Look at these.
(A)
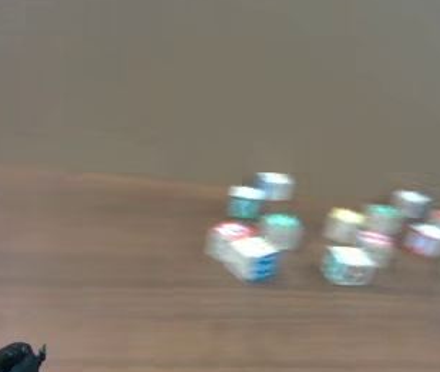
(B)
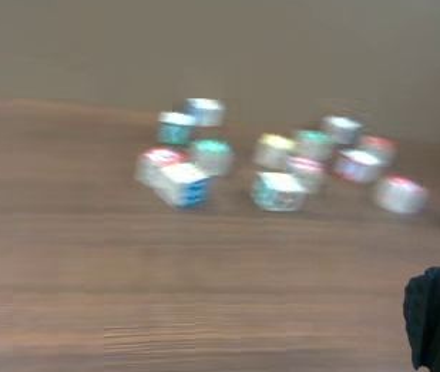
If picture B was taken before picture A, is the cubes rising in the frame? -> no
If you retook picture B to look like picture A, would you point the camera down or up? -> up
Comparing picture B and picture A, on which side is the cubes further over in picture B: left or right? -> left
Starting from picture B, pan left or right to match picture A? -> left
